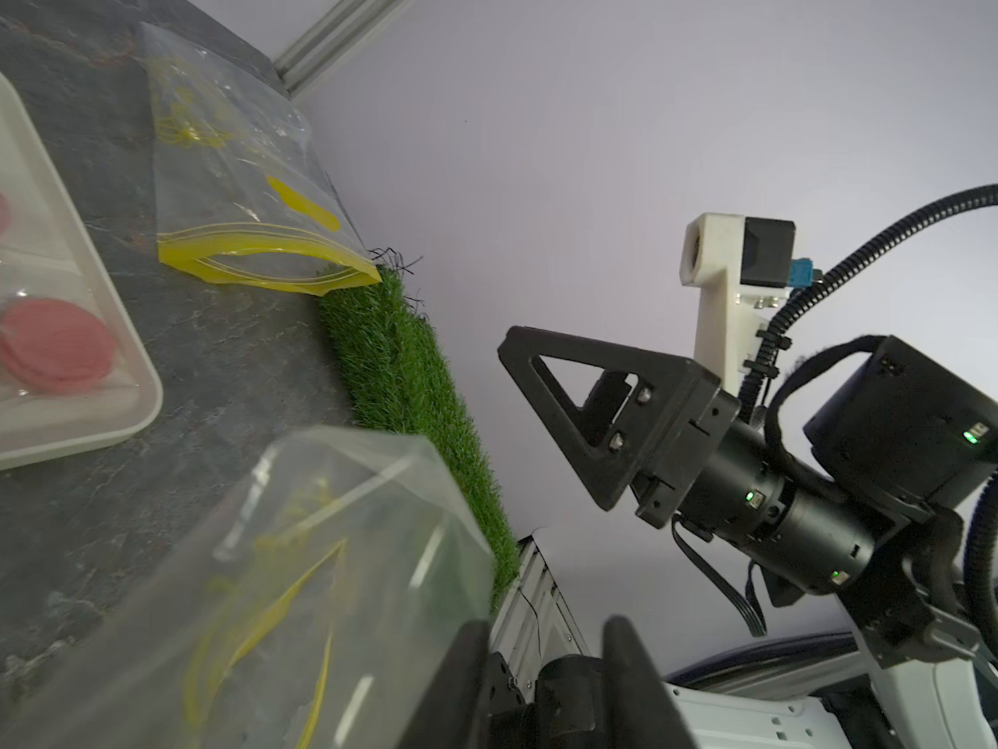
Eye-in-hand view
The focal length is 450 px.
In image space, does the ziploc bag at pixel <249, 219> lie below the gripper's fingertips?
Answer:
No.
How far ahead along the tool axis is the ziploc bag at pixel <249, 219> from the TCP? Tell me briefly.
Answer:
Close to 30.0 cm.
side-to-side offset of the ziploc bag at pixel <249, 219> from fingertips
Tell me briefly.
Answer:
Maybe 21.9 cm to the left.
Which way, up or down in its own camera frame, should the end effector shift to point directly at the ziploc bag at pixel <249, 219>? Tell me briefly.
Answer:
Up.
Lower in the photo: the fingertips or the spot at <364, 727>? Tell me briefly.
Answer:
The spot at <364, 727> is lower in the photo.
